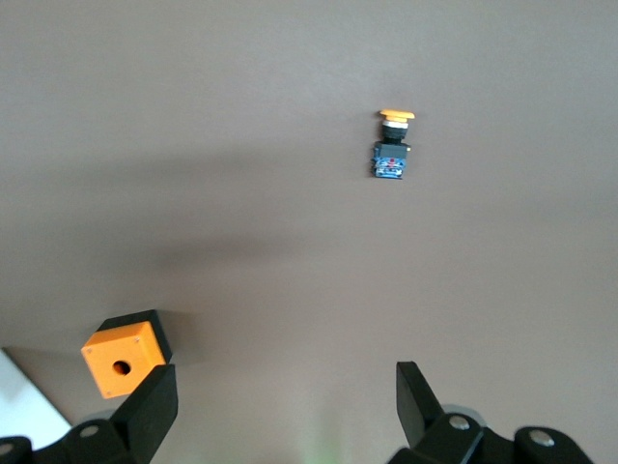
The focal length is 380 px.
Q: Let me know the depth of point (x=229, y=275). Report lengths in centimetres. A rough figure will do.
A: 49 centimetres.
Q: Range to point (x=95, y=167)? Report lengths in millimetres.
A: 437 millimetres.
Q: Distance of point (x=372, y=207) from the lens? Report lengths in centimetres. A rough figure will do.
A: 48 centimetres.
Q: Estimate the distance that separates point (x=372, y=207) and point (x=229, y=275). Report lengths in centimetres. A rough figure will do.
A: 21 centimetres.
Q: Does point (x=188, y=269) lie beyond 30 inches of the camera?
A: No.
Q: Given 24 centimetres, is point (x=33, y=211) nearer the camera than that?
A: No.
